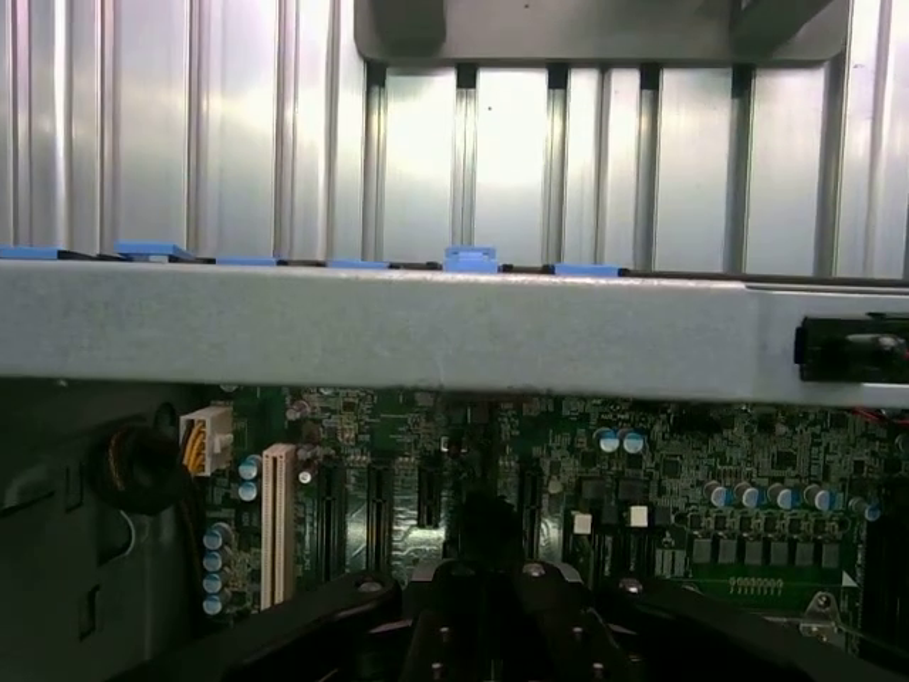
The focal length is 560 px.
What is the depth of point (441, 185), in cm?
24.3
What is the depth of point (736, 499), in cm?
22.7
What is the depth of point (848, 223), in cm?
24.1
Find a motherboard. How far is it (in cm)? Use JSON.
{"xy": [746, 503], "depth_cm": 21.9}
